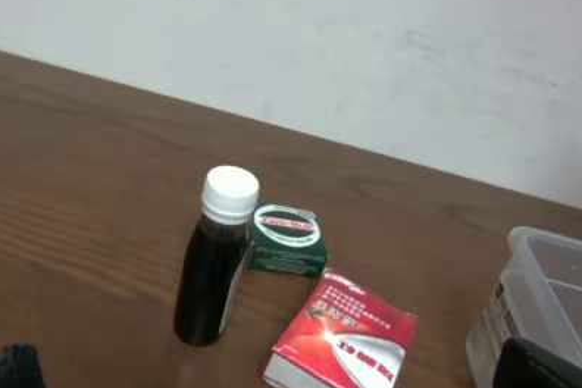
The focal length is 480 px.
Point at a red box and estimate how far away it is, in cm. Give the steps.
Position in the image: (334, 365)
Edges: (293, 321), (395, 380)
Apparent size = sqrt((395 - 293)**2 + (380 - 321)**2) = 118 px
Physical size ~ 6.6 cm
Depth = focal length * physical size / apparent size = 480 * 6.6 / 118 = 26.8 cm
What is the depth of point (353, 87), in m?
0.58
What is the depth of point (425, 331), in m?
0.36
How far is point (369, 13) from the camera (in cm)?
54.0
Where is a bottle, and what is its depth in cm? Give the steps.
Position in the image: (213, 263)
Edges: (186, 249), (244, 263)
Apparent size = sqrt((244 - 186)**2 + (263 - 249)**2) = 60 px
Physical size ~ 3.4 cm
Depth = focal length * physical size / apparent size = 480 * 3.4 / 60 = 27.2 cm
